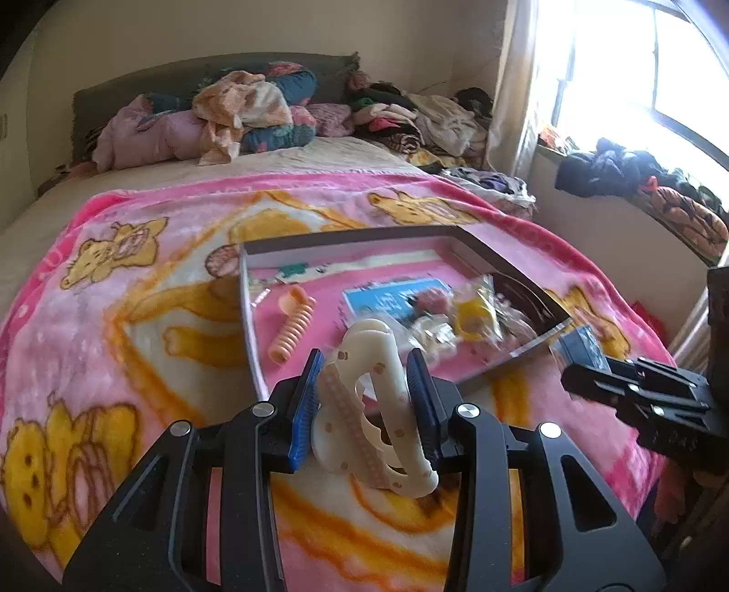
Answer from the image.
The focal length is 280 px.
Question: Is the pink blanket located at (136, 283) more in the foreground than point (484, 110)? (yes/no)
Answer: yes

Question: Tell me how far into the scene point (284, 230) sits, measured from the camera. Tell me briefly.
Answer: 40.1 centimetres, roughly.

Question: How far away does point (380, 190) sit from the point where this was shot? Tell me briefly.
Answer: I'd estimate 57.6 centimetres.

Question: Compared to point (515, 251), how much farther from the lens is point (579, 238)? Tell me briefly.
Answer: About 83.6 centimetres.

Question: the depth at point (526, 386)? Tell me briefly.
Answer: It's about 21.5 centimetres away.

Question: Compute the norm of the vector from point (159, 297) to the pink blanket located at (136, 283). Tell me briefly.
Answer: It's about 5.8 centimetres.

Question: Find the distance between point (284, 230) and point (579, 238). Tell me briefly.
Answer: Around 165.7 centimetres.

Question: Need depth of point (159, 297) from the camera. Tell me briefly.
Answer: It's 24.8 centimetres away.

